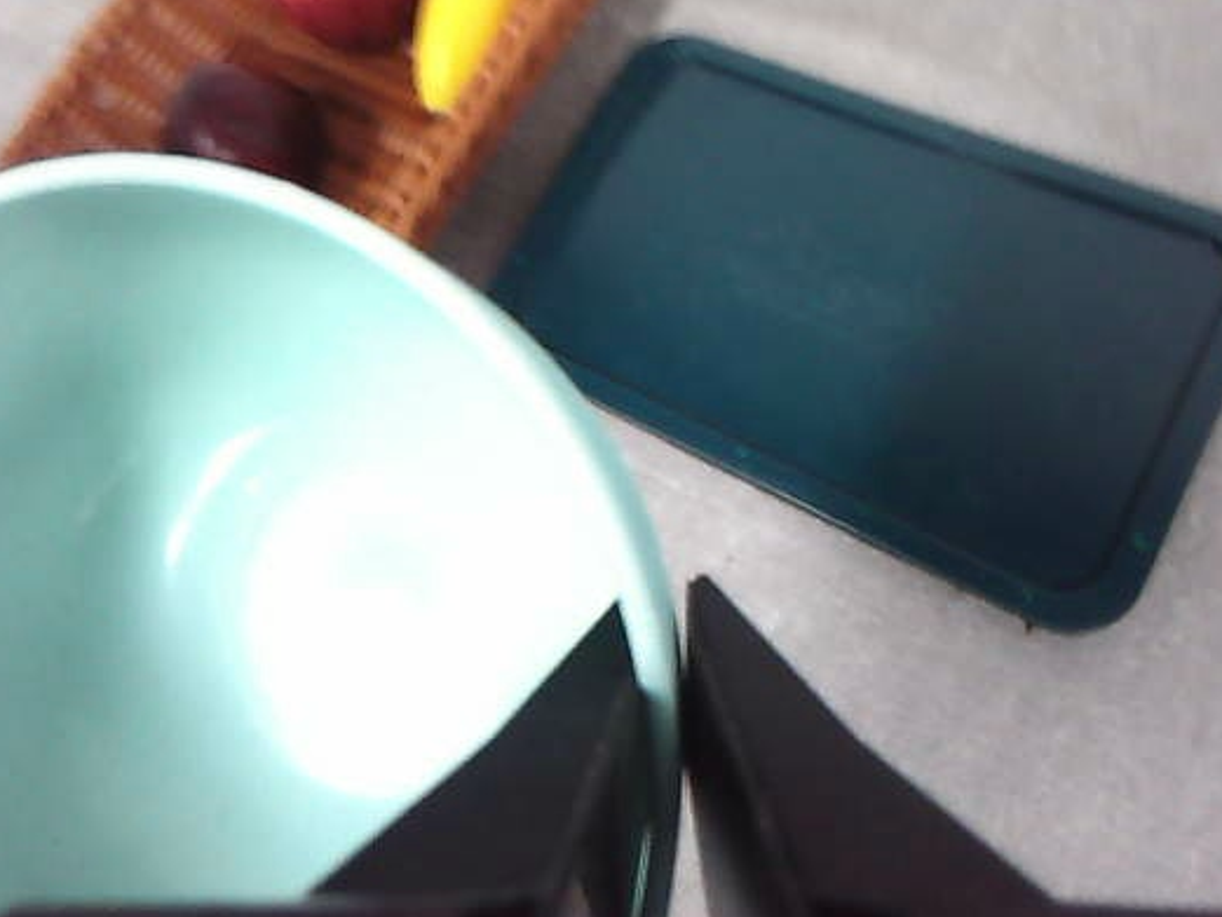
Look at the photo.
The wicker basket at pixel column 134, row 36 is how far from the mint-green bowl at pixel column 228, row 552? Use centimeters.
39.2 centimeters
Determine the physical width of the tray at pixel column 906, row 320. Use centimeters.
16.0 centimeters
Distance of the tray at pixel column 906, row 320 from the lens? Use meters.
0.396 meters
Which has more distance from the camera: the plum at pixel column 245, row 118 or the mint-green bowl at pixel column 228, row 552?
the plum
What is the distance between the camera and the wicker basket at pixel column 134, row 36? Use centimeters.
46.8 centimeters
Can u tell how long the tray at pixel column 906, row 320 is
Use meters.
0.270 meters
